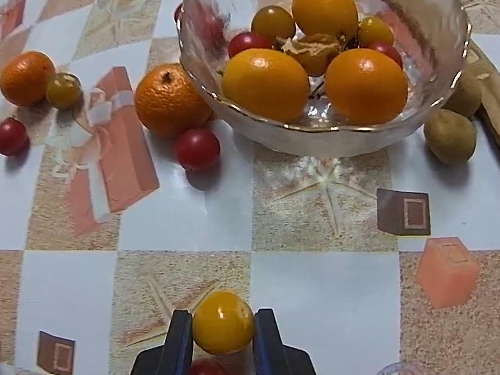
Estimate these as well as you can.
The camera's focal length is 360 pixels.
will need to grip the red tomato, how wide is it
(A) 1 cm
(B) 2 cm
(B) 2 cm
